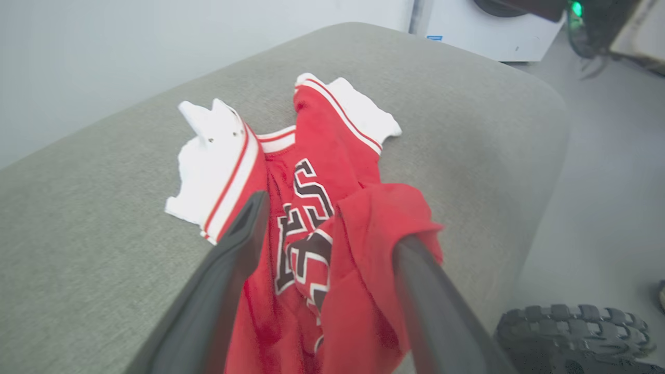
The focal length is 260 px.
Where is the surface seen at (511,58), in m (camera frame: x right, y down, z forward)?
(0.805, -0.540, 1.100)

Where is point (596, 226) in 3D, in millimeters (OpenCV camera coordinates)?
(747, 132, 677)

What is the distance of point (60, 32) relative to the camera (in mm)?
377

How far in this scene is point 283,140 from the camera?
247mm

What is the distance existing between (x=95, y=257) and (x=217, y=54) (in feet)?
1.725

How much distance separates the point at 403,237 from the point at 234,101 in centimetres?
33.0

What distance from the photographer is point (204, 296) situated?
0.200 feet

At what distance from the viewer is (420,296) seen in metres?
0.063

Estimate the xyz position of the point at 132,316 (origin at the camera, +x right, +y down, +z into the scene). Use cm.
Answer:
(-13.9, 9.6, 17.2)

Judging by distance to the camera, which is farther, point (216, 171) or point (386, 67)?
point (386, 67)

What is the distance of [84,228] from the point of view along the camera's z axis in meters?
0.216

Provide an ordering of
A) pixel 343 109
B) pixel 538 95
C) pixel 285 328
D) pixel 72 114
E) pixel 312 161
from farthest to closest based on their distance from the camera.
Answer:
1. pixel 72 114
2. pixel 538 95
3. pixel 343 109
4. pixel 312 161
5. pixel 285 328

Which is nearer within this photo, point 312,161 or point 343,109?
point 312,161

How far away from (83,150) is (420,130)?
406 mm

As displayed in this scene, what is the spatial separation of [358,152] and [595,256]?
31.01 inches

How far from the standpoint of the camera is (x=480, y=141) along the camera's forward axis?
0.993ft

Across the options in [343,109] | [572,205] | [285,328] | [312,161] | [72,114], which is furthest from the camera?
[572,205]

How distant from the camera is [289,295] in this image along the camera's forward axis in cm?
16.9

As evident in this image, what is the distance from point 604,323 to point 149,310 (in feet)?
1.752

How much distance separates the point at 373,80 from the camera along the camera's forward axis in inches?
14.93

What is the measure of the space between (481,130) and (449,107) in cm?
5.2

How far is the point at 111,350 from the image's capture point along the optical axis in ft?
0.521

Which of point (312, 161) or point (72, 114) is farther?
point (72, 114)
